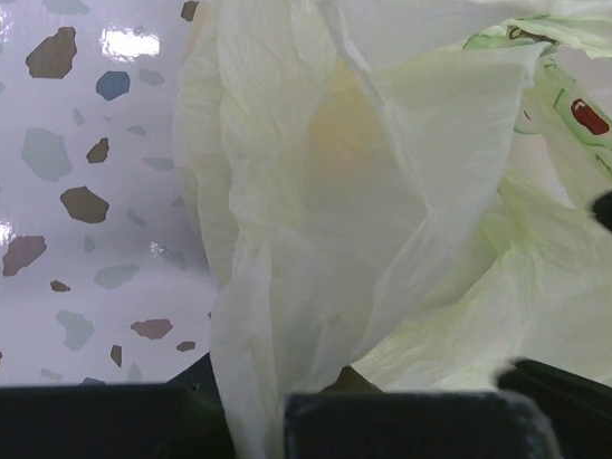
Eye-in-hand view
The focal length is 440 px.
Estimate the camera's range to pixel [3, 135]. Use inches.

Pixel [3, 135] sits about 7.2 inches away.

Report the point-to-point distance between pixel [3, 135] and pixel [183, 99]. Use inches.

That's roughly 3.1 inches.

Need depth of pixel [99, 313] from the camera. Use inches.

Depth: 8.6 inches.

